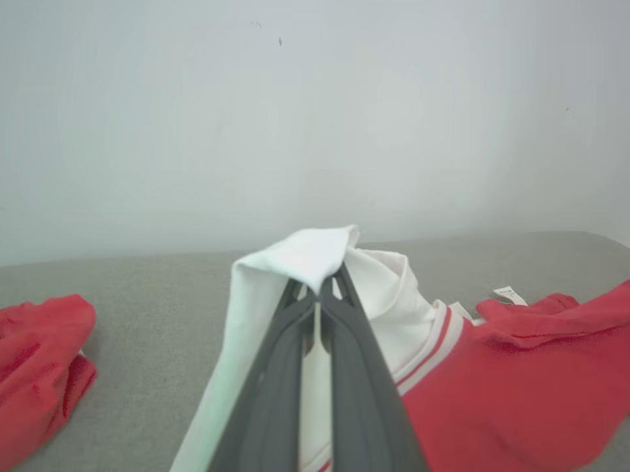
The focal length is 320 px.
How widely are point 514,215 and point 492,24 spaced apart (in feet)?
1.288

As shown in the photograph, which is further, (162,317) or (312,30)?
(312,30)

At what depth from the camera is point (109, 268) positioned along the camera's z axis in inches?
14.85

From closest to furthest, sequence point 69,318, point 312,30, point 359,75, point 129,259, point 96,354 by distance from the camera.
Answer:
1. point 69,318
2. point 96,354
3. point 129,259
4. point 312,30
5. point 359,75

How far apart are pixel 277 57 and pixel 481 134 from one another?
1.293 feet

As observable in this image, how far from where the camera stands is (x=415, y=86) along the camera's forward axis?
528mm

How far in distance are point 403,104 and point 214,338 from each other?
46.4 cm

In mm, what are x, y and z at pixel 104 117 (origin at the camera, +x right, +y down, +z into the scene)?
(-288, -163, 436)

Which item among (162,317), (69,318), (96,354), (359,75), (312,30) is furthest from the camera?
(359,75)

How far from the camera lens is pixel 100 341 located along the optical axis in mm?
272

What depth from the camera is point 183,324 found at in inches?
11.75

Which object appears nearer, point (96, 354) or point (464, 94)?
point (96, 354)

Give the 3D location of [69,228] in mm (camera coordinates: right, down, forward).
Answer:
(-383, -12, 490)

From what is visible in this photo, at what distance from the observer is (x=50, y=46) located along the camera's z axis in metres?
0.387

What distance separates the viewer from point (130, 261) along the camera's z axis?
39.5 cm

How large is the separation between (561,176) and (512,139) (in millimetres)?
188

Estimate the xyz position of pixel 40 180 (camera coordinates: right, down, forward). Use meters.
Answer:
(-0.394, -0.080, 0.449)

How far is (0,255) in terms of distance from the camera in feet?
1.574

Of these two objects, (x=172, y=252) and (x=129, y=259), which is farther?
(x=172, y=252)

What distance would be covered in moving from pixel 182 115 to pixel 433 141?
0.419 m

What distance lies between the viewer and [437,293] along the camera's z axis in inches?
15.64

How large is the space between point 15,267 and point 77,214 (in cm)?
13.2

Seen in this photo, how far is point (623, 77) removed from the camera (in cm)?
61.9
